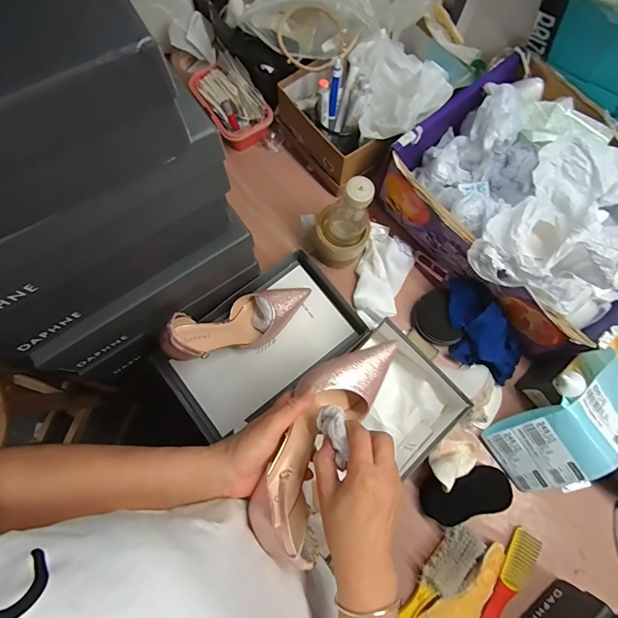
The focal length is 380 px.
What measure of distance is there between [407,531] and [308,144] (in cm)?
66.5

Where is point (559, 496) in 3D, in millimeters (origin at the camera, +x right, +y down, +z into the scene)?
(391, 293, 594)

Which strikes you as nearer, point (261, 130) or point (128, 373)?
point (261, 130)

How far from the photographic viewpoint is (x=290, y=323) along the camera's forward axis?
64.7cm

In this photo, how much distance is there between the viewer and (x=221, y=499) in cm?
36.9

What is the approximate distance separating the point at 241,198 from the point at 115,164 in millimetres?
410

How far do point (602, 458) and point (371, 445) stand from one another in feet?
1.23

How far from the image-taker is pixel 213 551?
27.5 cm

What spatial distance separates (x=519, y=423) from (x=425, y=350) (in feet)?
0.56

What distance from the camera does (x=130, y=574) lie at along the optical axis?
217 mm

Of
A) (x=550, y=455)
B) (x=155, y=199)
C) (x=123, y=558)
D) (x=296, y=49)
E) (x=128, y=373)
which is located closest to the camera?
(x=123, y=558)

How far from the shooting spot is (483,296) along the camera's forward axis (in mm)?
602

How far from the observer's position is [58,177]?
260mm

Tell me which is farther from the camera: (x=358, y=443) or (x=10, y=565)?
(x=358, y=443)

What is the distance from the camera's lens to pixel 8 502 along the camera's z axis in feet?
0.96

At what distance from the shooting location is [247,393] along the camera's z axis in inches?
24.59

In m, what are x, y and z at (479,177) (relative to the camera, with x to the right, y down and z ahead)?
(0.283, -0.217, 0.628)

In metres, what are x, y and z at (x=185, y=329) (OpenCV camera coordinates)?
(-0.179, 0.030, 0.553)

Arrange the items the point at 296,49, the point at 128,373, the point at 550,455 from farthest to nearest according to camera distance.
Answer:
the point at 128,373 > the point at 296,49 > the point at 550,455

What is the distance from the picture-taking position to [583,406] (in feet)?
1.72

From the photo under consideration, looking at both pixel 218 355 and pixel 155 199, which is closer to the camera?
pixel 155 199

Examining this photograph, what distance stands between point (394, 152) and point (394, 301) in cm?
24.1

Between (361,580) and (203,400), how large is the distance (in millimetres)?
362
